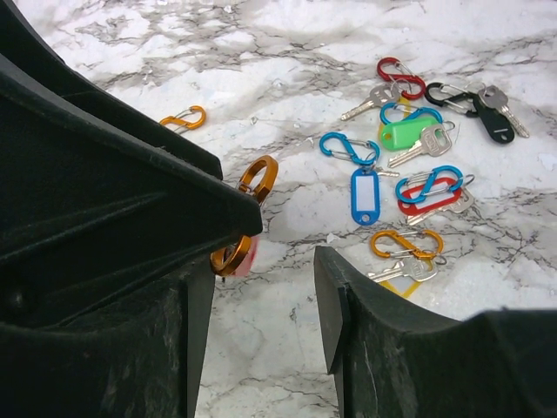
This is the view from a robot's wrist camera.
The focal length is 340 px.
When the green tag at (399, 135) is spotted after the silver key at (492, 96) during a straight side-to-side glance across the photo, toward which side, left or right, is the glance moving? Return JSON.
Answer:
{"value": "left"}
To shift a zoomed-in viewing window from the silver key at (492, 96) over to the green tag at (399, 135), would the window move left or right? Return JSON.
Answer:
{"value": "left"}
